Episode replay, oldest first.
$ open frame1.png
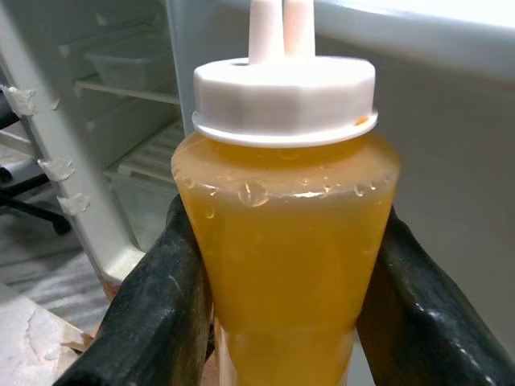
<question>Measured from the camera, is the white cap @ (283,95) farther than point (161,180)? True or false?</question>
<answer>false</answer>
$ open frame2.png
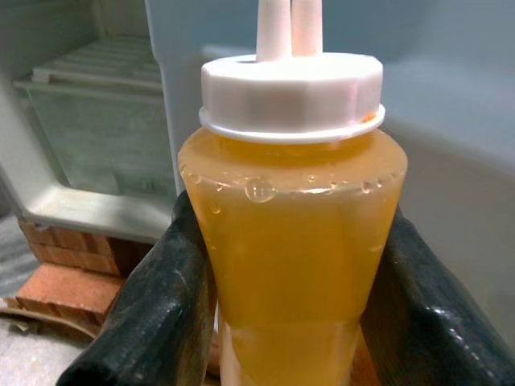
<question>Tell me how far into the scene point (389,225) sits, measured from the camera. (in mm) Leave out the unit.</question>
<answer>65</answer>
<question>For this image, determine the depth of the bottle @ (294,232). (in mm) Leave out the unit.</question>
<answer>58</answer>
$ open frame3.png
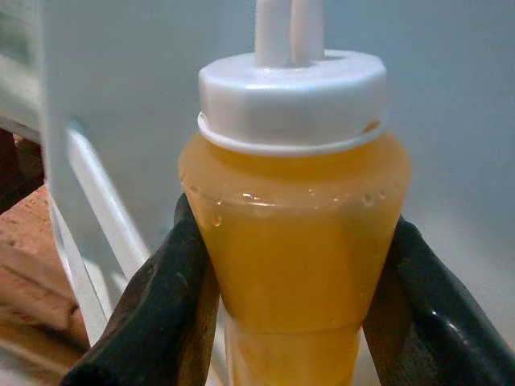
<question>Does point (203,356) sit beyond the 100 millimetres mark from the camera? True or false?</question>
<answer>false</answer>
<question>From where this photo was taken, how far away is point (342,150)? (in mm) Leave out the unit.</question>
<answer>61</answer>
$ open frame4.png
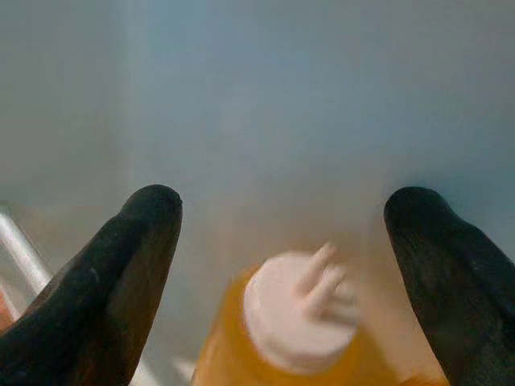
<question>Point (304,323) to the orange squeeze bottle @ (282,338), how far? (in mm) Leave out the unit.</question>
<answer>7</answer>
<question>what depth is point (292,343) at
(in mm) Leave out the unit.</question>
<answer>81</answer>
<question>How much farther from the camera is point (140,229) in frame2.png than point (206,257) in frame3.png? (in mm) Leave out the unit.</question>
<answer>526</answer>
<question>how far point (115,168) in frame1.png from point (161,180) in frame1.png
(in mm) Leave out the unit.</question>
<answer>110</answer>
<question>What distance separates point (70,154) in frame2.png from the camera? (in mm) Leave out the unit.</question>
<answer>613</answer>
